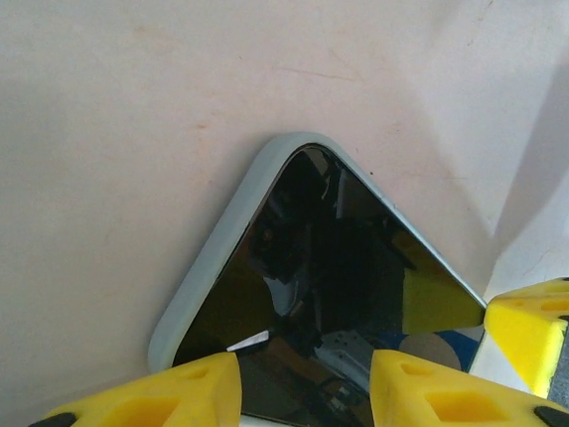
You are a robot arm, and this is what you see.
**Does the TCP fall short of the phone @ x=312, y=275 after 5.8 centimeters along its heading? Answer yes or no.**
No

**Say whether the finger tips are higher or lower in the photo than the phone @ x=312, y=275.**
Lower

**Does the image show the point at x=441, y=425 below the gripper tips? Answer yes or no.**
Yes

